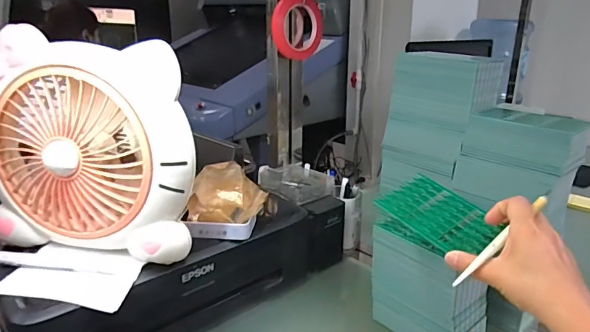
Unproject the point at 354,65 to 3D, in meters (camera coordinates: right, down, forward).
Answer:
(0.269, -0.451, 1.941)

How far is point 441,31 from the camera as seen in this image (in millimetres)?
1827

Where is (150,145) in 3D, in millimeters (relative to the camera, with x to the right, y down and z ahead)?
(-154, -22, 481)

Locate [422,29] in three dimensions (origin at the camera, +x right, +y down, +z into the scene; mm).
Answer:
(518, -551, 1728)

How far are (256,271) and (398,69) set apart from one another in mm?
363

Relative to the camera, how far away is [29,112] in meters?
0.53

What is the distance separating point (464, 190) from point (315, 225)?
0.24 metres

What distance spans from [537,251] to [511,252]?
0.080ft

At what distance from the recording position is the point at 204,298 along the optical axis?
1.928ft

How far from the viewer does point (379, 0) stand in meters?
1.78

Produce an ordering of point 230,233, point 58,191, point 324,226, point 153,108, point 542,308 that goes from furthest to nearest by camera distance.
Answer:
point 324,226 > point 230,233 > point 58,191 > point 153,108 > point 542,308

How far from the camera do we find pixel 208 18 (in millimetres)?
2727

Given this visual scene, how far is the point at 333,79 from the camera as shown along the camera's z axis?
78.18 inches

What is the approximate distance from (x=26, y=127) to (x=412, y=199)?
1.501 ft

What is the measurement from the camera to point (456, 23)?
188.3cm

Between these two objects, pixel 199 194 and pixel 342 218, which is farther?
pixel 342 218

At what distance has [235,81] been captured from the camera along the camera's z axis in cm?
180.8

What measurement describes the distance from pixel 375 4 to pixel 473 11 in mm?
485

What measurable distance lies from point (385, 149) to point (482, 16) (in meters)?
1.59

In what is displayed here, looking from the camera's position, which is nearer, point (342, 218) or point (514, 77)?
point (342, 218)

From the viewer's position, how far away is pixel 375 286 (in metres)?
0.61

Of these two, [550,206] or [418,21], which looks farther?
[418,21]

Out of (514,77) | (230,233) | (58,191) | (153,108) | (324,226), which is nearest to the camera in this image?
(153,108)
